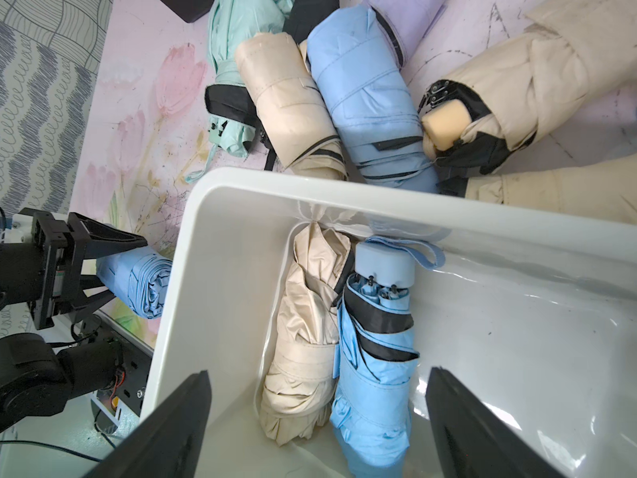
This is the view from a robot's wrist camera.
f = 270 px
The estimated distance from the beige umbrella at (305, 331) to the storage box at (350, 194) is 0.136 meters.
Between the beige umbrella at (305, 331) and the storage box at (350, 194), the object deeper in the scene is the beige umbrella.
Of the pair pixel (476, 86) and pixel (36, 426), the one farther out is pixel (36, 426).
Taking depth into account, pixel (184, 189) and pixel (129, 58) are 0.291 meters apart.
